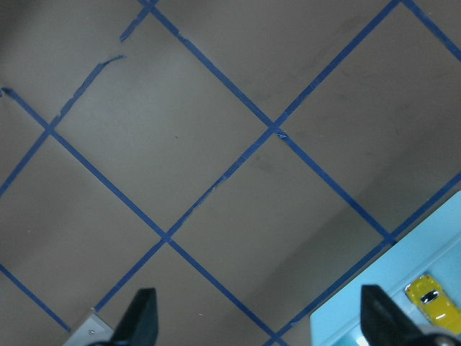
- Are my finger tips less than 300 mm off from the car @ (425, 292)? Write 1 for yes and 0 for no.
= 0
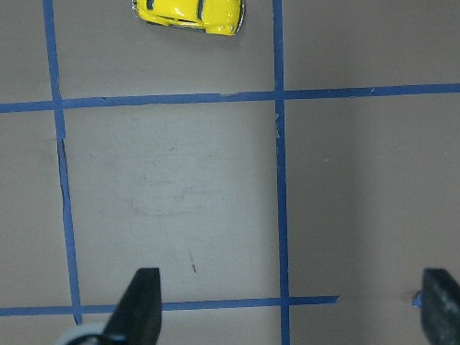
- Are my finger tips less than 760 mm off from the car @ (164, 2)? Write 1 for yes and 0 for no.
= 1
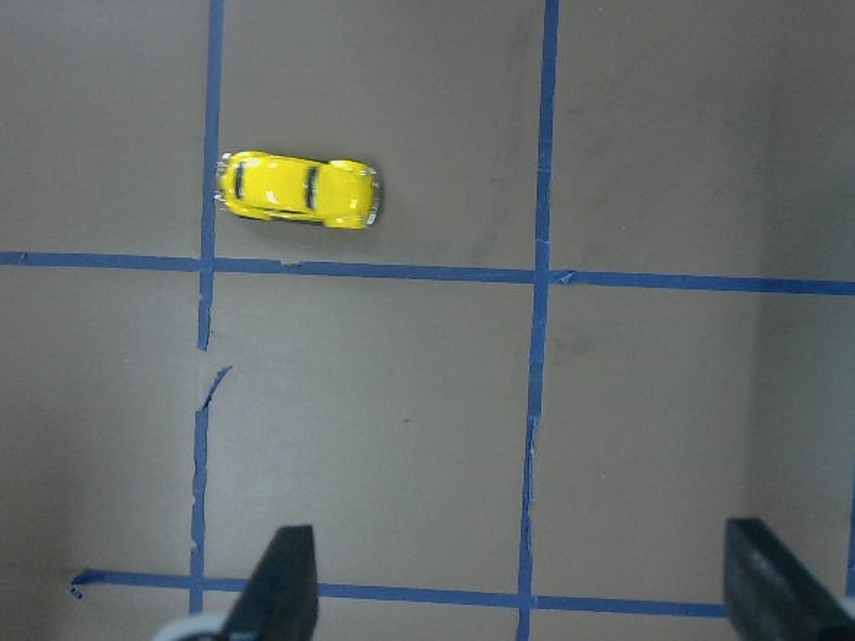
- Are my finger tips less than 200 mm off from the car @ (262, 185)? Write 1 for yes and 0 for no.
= 0
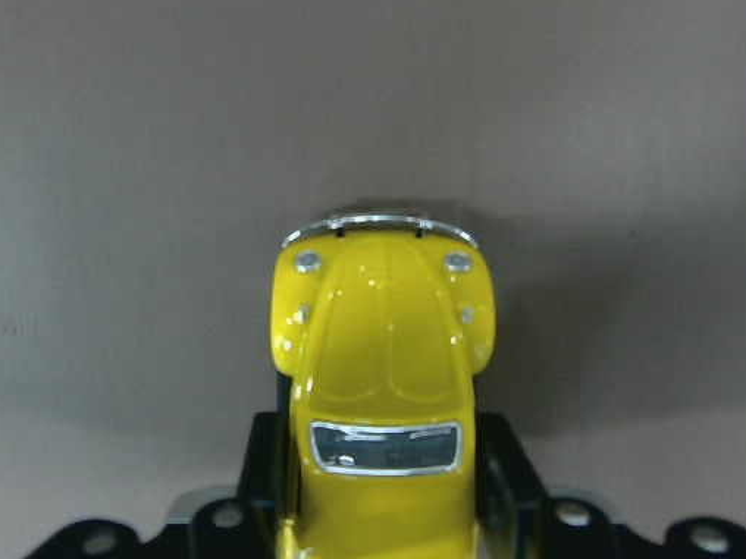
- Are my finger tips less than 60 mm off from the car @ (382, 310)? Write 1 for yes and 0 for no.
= 1
